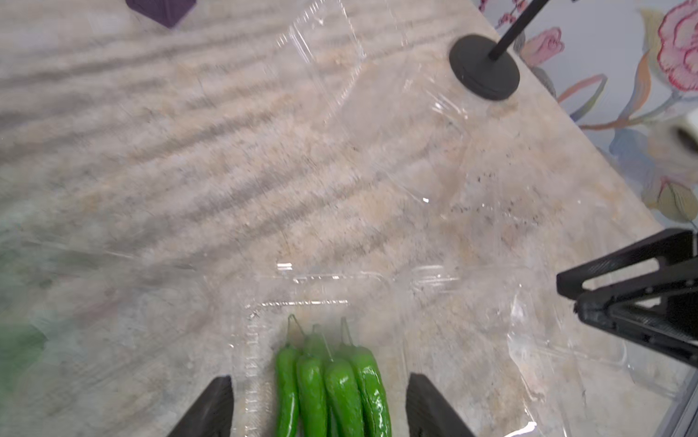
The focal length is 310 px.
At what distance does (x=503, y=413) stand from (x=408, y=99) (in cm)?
34.3

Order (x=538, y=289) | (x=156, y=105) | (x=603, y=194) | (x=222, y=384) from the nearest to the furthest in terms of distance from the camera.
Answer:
(x=222, y=384)
(x=156, y=105)
(x=538, y=289)
(x=603, y=194)

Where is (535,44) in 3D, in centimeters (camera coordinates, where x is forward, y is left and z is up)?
(59.7, -33.4, 29.4)

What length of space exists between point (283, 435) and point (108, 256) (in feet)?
0.62

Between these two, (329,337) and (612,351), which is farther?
(612,351)

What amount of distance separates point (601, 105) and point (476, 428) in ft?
1.76

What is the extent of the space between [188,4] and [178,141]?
17.5 centimetres

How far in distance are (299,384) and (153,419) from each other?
10.5 cm

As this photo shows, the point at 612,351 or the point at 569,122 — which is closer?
the point at 612,351

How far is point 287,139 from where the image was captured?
33.6 cm

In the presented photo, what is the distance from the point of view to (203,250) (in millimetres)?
264

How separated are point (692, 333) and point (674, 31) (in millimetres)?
490

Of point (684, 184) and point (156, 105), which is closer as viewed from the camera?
point (156, 105)

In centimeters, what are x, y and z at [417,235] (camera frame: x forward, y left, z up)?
(34.5, -7.1, -1.7)

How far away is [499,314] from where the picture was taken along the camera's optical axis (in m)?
0.34

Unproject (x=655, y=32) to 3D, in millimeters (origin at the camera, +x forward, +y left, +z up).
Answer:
(482, -431, 247)

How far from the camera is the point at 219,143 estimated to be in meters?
0.31

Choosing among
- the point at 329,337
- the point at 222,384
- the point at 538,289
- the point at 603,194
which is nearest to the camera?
the point at 222,384

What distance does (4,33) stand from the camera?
10.79 inches

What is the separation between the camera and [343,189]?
13.21 inches

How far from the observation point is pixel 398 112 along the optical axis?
15.99 inches

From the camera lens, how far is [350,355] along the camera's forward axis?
0.24 metres

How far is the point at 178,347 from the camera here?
0.23m
